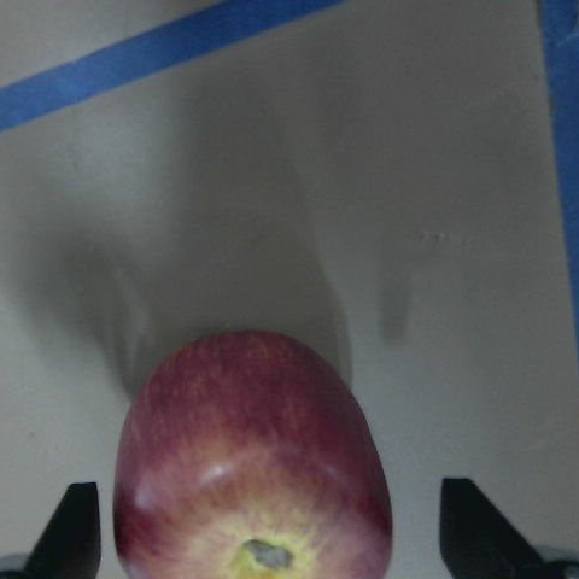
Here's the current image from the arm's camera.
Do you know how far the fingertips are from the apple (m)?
0.042 m

